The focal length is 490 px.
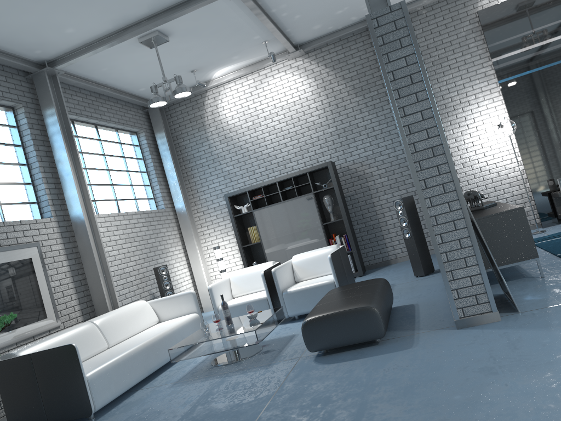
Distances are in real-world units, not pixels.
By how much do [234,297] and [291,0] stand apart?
407 cm

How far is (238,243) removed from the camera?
27.2 feet

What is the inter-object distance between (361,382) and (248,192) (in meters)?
5.44

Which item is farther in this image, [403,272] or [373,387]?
[403,272]

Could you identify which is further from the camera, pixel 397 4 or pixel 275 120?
pixel 275 120

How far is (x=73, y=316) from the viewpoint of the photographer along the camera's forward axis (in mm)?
5928

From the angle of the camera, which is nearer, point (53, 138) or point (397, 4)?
point (397, 4)

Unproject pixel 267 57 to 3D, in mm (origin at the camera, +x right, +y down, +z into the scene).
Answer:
(-232, -2641, 8380)

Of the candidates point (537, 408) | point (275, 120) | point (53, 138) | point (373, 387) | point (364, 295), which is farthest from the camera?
point (275, 120)

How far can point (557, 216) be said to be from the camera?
7.35 m

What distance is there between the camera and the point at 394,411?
8.44ft

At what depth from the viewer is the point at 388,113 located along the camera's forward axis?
319 inches

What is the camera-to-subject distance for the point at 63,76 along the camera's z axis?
22.0ft

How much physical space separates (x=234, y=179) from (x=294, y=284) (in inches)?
127

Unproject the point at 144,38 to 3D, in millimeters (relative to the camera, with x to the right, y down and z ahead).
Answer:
(-1777, -2250, 6343)

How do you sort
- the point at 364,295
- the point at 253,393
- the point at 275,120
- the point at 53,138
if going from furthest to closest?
the point at 275,120
the point at 53,138
the point at 364,295
the point at 253,393

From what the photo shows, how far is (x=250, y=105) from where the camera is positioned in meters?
8.76

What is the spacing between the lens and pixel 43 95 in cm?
625

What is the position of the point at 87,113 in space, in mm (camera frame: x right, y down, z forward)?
(-2921, -1475, 7368)

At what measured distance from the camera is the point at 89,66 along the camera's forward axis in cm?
677

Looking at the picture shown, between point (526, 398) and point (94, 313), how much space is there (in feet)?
17.6

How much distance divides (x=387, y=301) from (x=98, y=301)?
3746 mm

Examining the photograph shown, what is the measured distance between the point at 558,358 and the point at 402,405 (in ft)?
2.95
